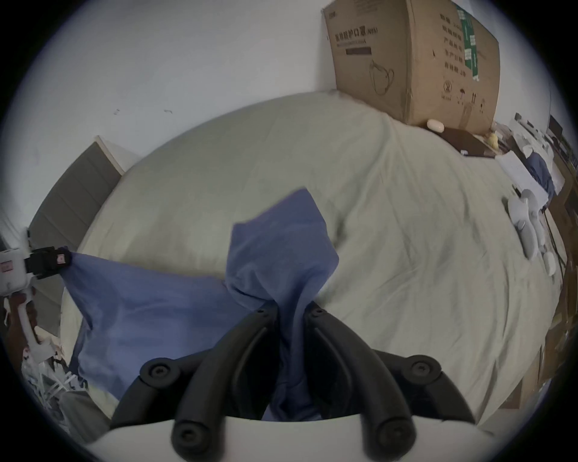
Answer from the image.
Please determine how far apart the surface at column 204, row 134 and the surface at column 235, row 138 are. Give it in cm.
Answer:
About 26.3 centimeters, straight-line.
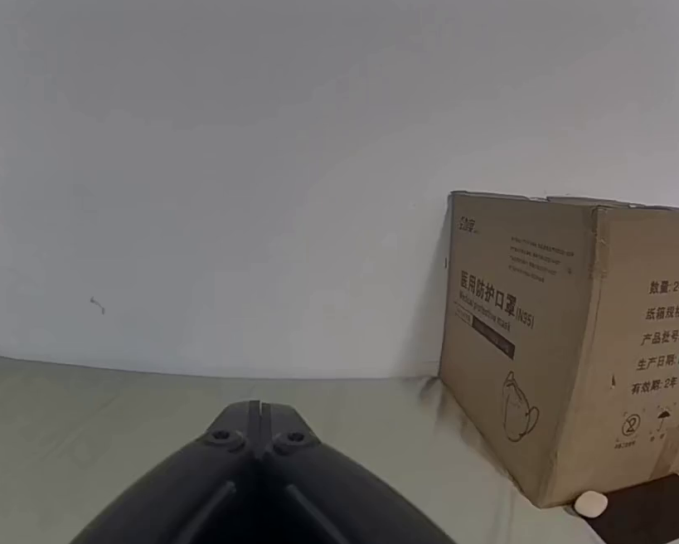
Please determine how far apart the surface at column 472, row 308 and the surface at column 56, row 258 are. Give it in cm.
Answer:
About 107.0 centimeters, straight-line.
